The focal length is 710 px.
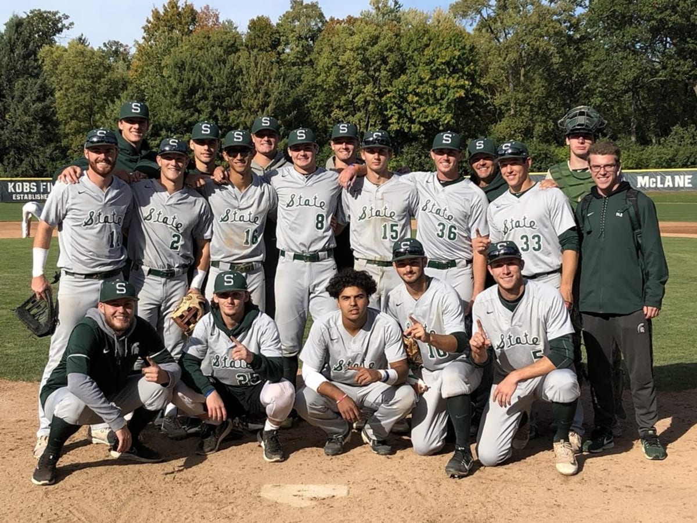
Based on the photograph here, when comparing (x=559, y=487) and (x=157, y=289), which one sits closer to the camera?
(x=559, y=487)

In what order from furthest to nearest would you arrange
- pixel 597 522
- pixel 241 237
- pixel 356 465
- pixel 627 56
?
pixel 627 56 > pixel 241 237 > pixel 356 465 > pixel 597 522

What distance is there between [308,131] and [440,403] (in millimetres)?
2493

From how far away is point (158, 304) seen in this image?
224 inches

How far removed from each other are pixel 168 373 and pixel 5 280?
10.2 meters

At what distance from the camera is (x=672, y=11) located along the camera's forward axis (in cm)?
4509

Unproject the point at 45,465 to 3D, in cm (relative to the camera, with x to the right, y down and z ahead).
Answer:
(-201, 135, 471)

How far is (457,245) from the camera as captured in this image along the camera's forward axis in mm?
5832

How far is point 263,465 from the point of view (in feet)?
16.5

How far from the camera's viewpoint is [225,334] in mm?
5297

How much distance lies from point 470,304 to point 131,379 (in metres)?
2.68

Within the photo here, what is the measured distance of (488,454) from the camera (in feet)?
16.2

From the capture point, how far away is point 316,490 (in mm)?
4566

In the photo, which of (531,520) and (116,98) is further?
(116,98)

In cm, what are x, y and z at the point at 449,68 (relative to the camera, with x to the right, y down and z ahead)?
(646, -1234, 4541)

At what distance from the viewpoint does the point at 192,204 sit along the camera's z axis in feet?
19.0

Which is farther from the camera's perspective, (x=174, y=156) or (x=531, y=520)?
(x=174, y=156)

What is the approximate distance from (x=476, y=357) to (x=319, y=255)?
1.69m

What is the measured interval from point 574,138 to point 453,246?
1.34 m

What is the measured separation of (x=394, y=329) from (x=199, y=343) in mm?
1458

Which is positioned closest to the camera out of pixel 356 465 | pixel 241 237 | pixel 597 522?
pixel 597 522

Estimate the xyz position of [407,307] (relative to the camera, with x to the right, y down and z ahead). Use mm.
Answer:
(452, 354, 5438)

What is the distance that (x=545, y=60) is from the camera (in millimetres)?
49219
